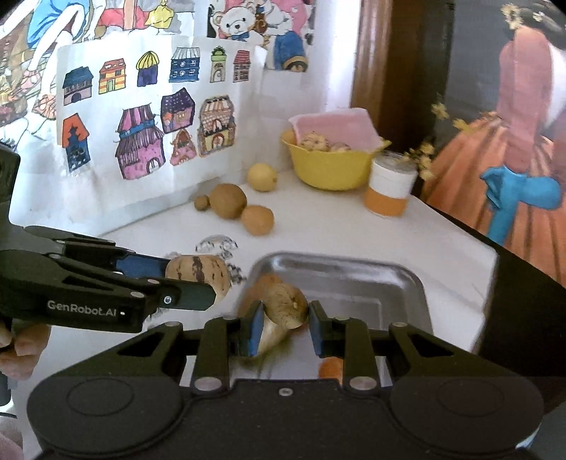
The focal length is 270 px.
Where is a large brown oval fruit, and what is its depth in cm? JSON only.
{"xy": [229, 200], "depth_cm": 39.3}
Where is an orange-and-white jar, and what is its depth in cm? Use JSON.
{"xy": [392, 179], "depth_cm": 41.1}
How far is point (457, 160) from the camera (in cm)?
59.8
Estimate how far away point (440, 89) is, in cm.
53.8
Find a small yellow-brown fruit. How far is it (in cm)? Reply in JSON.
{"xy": [201, 202], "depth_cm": 42.5}
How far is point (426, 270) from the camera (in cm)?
34.7
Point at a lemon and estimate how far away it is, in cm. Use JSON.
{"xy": [262, 176], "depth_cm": 47.5}
